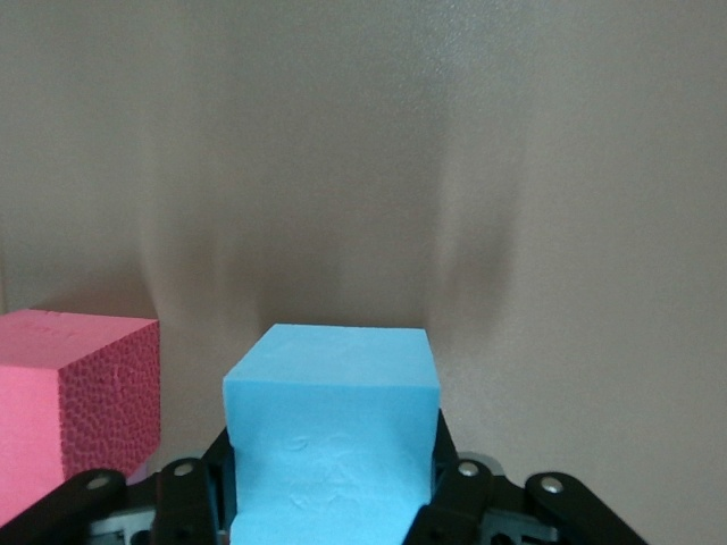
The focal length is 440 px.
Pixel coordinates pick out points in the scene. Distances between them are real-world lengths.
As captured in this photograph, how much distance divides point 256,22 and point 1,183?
12.7 cm

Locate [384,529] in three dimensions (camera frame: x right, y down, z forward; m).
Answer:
(0.005, 0.073, 0.127)

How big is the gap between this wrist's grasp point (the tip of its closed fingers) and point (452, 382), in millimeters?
54

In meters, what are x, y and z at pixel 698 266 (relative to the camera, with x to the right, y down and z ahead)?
(0.130, -0.004, 0.171)

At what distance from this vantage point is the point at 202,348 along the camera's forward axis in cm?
19.1

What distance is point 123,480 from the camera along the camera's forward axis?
0.352ft

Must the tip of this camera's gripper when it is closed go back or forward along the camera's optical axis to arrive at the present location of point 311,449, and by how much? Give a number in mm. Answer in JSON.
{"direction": "back", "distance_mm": 42}

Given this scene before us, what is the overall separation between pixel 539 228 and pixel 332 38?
4.28 inches

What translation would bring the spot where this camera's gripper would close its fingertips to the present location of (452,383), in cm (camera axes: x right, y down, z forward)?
(4.6, -1.8, 2.0)

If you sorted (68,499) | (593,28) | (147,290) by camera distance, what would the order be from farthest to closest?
(147,290)
(593,28)
(68,499)

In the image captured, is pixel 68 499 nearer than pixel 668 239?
Yes

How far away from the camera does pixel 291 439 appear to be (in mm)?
122

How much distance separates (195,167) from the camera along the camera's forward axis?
178 mm

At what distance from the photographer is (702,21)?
0.519 feet

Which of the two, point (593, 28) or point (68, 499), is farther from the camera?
point (593, 28)

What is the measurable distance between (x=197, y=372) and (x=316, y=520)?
0.308 ft

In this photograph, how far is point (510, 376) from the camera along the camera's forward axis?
0.597ft

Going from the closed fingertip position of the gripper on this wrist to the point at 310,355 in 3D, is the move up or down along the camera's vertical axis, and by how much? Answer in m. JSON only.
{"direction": "up", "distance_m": 0.037}

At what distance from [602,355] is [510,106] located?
10.6cm

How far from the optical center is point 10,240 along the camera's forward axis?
0.19 meters

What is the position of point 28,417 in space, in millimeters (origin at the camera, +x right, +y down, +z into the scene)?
(-105, 43, 135)

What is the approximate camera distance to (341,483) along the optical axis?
12.4 centimetres

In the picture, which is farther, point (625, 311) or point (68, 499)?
point (625, 311)

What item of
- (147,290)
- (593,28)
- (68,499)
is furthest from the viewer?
(147,290)

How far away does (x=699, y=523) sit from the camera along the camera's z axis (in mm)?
187

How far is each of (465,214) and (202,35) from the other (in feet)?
0.41

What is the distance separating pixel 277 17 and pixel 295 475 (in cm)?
16.2
